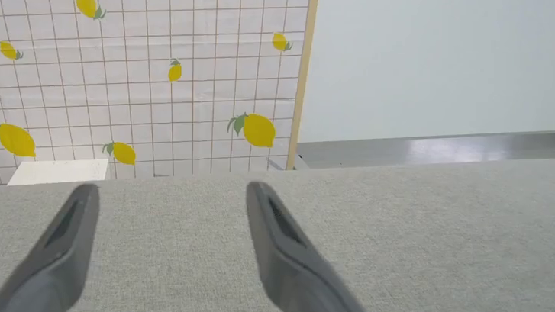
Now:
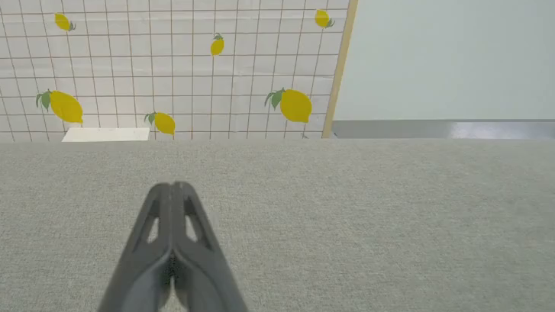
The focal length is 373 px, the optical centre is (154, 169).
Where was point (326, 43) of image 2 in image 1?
[285, 67]
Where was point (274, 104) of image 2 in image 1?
[237, 129]
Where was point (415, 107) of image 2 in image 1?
[376, 127]
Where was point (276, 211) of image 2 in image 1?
[238, 270]
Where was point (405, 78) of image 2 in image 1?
[365, 98]
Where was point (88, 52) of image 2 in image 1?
[37, 81]
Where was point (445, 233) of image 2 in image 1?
[435, 288]
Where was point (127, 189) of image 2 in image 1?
hidden
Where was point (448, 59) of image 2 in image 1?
[405, 78]
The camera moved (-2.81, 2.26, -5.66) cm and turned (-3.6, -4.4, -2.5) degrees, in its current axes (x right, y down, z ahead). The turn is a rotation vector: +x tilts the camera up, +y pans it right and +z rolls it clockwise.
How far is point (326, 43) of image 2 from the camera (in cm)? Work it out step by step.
Match in image 1: (285, 67)
Lens distortion: small
Without the rotation = (285, 67) rotated by (3.6, 4.4, 2.5) degrees = (326, 44)
Parallax in y = 44 − 43 = 1 px, too small to triangulate
Depth by eye ≈ 86.4 cm
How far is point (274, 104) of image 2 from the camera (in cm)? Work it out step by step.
Match in image 1: (237, 129)
Lens distortion: small
Without the rotation = (237, 129) rotated by (3.6, 4.4, 2.5) degrees = (271, 108)
Parallax in y = 108 − 104 = 4 px, too small to triangulate
Depth by eye ≈ 95.0 cm
